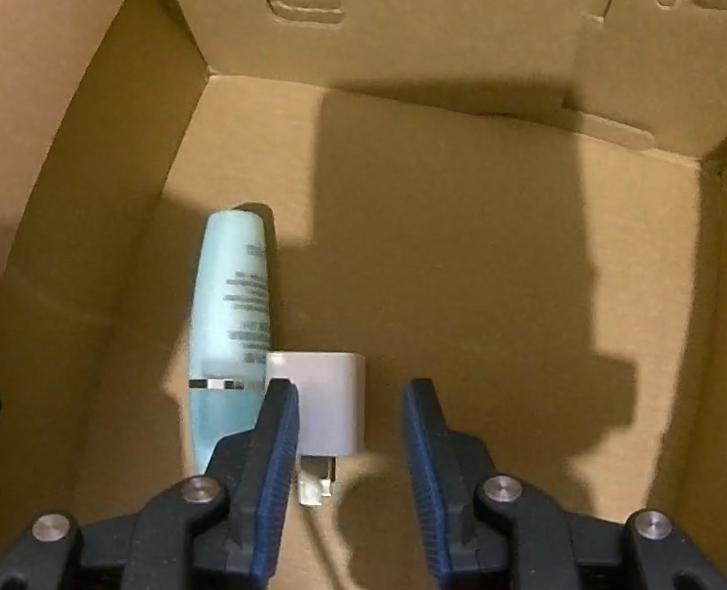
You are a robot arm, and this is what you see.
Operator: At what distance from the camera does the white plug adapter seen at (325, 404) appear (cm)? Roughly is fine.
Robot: about 13 centimeters
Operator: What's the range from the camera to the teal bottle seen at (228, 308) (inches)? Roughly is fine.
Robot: about 6 inches
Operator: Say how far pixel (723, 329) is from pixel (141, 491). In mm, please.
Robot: about 212 millimeters
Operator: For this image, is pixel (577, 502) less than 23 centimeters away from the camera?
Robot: yes
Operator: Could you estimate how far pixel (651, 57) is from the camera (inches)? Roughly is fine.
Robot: about 4 inches
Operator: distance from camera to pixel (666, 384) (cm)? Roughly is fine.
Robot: about 14 centimeters
